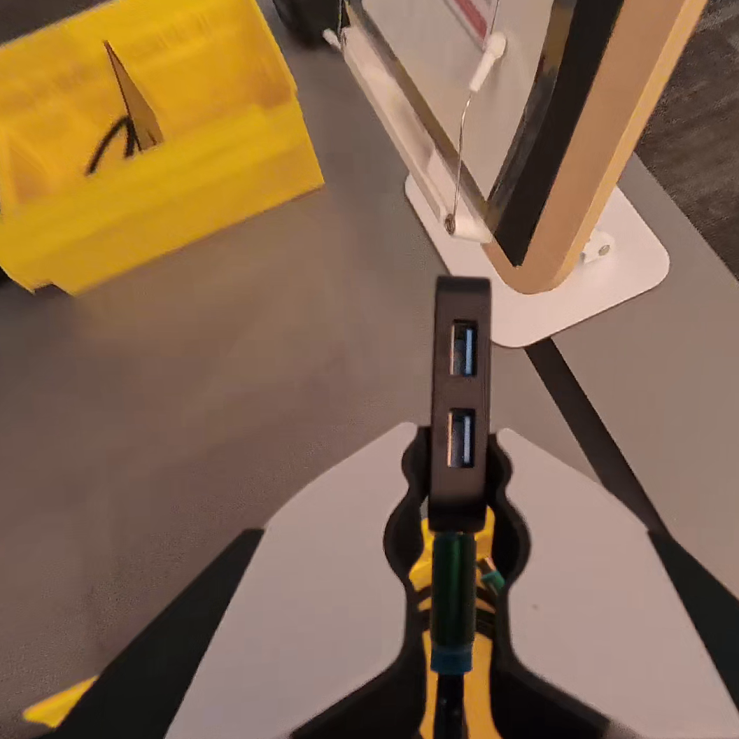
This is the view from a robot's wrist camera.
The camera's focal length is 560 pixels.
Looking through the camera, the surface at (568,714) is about 2.3 in away.
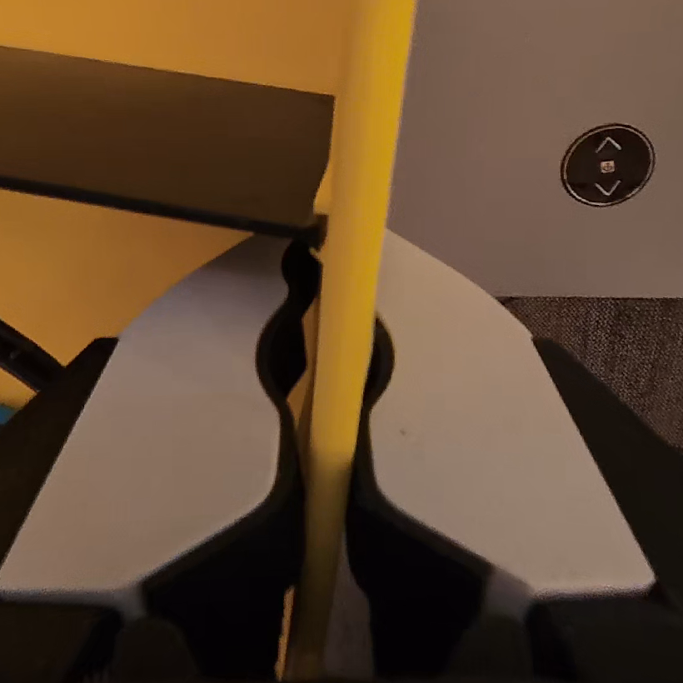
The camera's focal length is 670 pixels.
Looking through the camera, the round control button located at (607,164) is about 10.3 in away.
